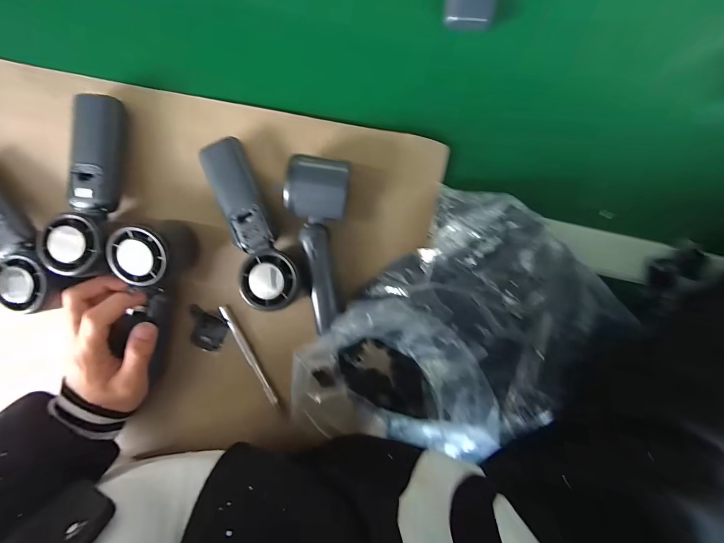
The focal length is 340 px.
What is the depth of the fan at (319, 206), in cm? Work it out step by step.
Opposite edges: (330, 160), (317, 333)
Real size parallel to the image plane: about 16.5 cm
Apparent size = sqrt((330 - 317)^2 + (333 - 160)^2) = 173 px
Distance from the camera = focal length * real size / apparent size = 340 * 16.5 / 173 = 32.4 cm
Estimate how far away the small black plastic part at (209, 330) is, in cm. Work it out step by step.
Opposite edges: (191, 305), (216, 351)
Real size parallel to the image plane: about 5.5 cm
Apparent size = sqrt((216 - 191)^2 + (351 - 305)^2) = 52 px
Distance from the camera = focal length * real size / apparent size = 340 * 5.5 / 52 = 36.0 cm
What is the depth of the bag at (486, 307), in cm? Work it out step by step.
Opposite edges: (524, 204), (322, 433)
Real size parallel to the image plane: about 30.1 cm
Apparent size = sqrt((524 - 322)^2 + (433 - 204)^2) = 305 px
Distance from the camera = focal length * real size / apparent size = 340 * 30.1 / 305 = 33.6 cm
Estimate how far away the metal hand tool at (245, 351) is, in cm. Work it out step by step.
Opposite edges: (222, 306), (279, 409)
Real size parallel to the image plane: about 12.5 cm
Apparent size = sqrt((279 - 222)^2 + (409 - 306)^2) = 118 px
Distance from the camera = focal length * real size / apparent size = 340 * 12.5 / 118 = 36.0 cm
